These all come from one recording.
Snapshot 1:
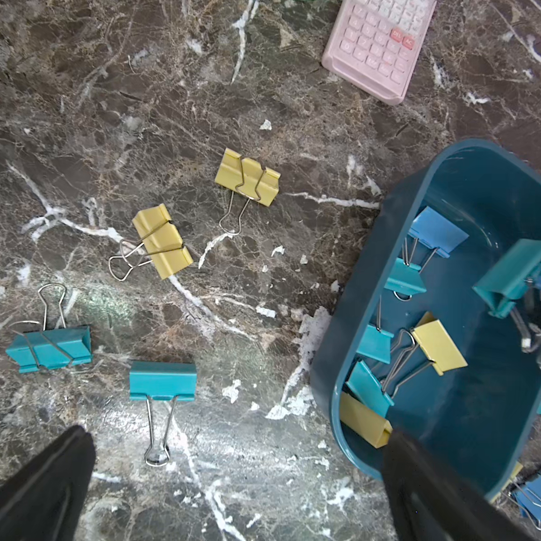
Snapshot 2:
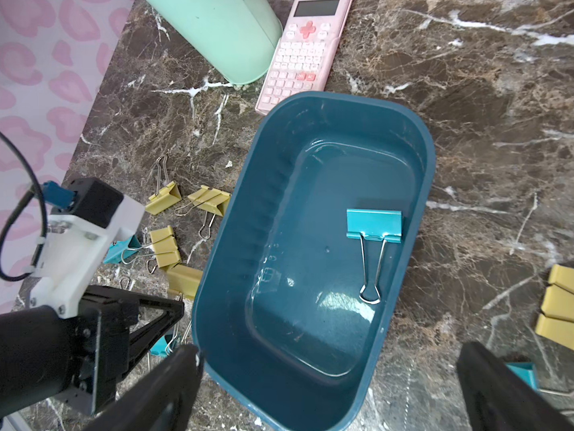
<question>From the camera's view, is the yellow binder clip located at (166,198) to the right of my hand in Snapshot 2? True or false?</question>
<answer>False</answer>
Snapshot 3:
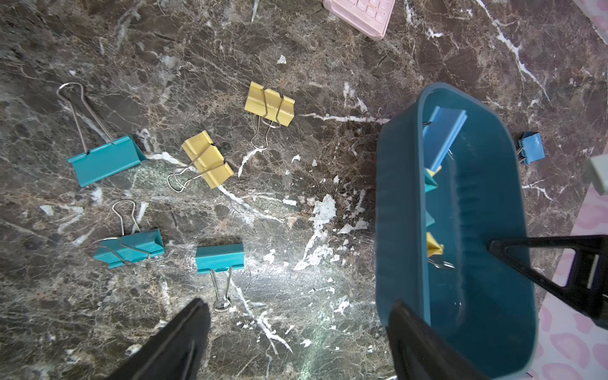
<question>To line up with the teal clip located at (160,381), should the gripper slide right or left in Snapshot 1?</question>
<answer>left</answer>
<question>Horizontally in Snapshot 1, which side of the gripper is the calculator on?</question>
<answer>right</answer>
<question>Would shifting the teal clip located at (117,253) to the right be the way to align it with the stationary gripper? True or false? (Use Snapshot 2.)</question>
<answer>True</answer>
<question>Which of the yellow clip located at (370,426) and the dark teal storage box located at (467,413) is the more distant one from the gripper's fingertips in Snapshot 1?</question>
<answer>dark teal storage box</answer>
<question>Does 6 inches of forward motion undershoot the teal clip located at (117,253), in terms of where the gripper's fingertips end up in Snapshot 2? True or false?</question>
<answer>True</answer>
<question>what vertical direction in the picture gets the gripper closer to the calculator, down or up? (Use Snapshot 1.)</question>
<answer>up</answer>
